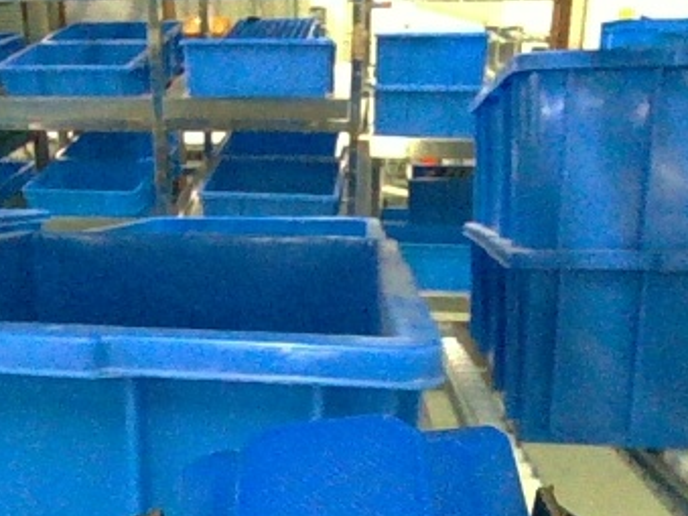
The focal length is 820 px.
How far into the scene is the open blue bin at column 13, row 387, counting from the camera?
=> 0.277 m
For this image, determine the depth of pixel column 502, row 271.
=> 0.750 m
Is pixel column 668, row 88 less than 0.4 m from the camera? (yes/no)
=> no
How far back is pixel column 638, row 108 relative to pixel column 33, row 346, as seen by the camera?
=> 0.398 m
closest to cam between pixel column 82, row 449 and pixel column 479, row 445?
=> pixel column 479, row 445
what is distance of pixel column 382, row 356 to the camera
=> 0.268 m
